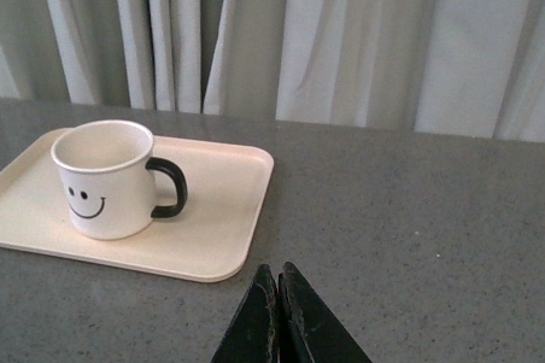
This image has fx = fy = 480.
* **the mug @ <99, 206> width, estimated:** 9.7 cm
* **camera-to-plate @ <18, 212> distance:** 51.2 cm
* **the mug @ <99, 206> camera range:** 43.6 cm
